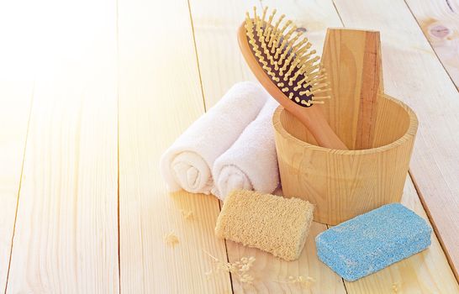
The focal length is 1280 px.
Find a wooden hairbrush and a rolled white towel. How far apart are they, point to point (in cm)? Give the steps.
Wooden hairbrush: at (288, 70), depth ≈ 126.9 cm
Rolled white towel: at (210, 139), depth ≈ 134.7 cm
Offset across the image ≈ 10.3 cm
Depth offset = 134.7 - 126.9 = 7.8 cm
Total distance = √(offset across the image² + depth offset²) = √(10.3² + 7.8²) = 12.9 cm
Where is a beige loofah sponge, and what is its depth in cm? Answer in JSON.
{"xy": [266, 223], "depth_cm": 127.1}
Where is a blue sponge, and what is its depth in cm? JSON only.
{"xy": [372, 241], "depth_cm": 124.2}
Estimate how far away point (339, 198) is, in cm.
128.8
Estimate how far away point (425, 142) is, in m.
1.435
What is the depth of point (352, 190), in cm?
127.5
